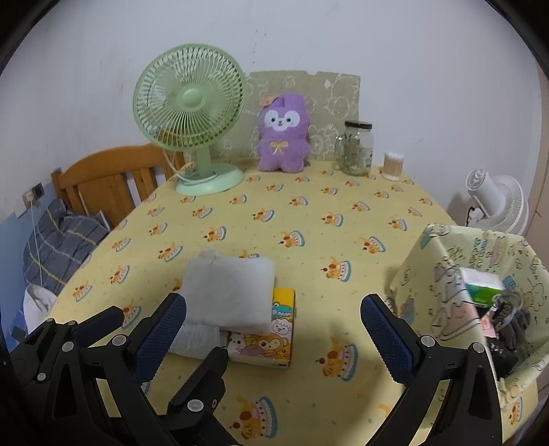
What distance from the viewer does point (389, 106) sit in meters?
0.46

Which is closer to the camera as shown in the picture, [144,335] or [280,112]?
[144,335]

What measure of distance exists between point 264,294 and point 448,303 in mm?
139

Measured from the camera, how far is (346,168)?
50.2 cm

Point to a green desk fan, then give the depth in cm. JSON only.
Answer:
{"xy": [192, 116], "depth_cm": 30.9}

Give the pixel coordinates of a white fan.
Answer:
(497, 202)

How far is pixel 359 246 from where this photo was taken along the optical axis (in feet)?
0.91

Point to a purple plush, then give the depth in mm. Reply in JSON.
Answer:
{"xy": [282, 134], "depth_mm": 474}

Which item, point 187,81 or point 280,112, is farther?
point 280,112

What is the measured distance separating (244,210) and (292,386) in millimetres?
293

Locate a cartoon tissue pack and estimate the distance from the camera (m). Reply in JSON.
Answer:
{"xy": [270, 339], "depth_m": 0.154}

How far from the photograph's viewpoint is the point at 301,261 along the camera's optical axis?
0.856ft

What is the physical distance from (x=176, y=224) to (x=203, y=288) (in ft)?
0.70

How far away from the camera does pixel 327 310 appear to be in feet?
0.65

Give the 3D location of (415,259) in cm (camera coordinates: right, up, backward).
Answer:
(12.4, -2.2, -15.3)

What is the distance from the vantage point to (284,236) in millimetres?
303

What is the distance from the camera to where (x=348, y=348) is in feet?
0.54

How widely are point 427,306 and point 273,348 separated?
0.405ft

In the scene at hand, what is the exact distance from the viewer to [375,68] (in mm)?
404

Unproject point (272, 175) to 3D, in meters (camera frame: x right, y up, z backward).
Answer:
(0.000, 0.145, -0.506)

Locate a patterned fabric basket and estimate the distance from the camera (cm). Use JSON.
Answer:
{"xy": [428, 274], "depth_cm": 12.8}

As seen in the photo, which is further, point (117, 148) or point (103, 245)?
point (117, 148)

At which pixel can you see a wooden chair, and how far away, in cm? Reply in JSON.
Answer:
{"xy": [102, 181], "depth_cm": 67.3}
